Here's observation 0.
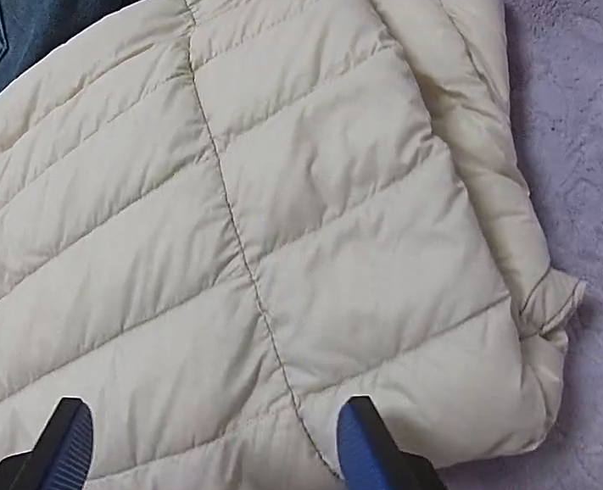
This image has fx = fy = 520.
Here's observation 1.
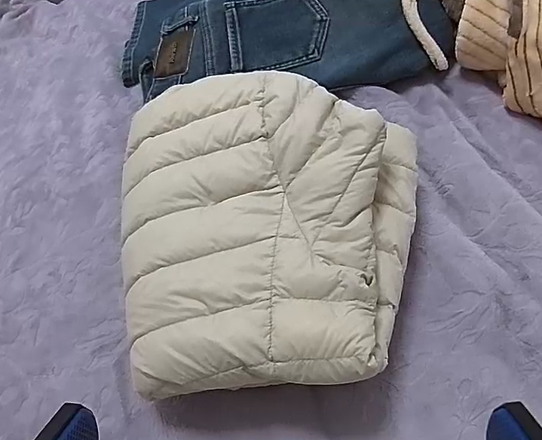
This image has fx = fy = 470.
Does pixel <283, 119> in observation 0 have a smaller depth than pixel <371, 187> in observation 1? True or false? True
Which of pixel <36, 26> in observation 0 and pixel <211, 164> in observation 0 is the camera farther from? Pixel <36, 26> in observation 0
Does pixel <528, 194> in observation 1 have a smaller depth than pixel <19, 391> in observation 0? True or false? False
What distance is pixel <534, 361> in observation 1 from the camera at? ~34.1 cm
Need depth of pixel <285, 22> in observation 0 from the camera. ~18.8 cm
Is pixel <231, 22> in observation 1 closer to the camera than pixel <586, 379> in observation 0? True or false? False
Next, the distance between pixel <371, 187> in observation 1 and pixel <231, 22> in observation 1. ~36.0 cm
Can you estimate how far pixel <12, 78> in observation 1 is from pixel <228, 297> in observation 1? ~73.8 cm
